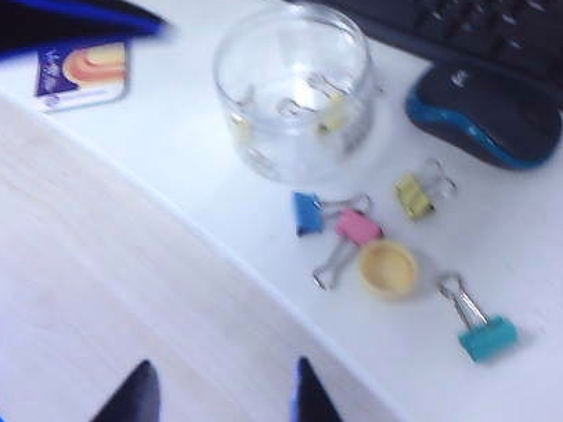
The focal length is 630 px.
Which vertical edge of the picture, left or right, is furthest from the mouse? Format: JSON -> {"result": "left"}
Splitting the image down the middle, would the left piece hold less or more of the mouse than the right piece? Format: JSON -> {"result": "less"}
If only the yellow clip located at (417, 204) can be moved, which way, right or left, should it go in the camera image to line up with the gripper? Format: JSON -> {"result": "left"}
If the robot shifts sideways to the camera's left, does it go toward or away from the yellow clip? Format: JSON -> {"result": "away from"}
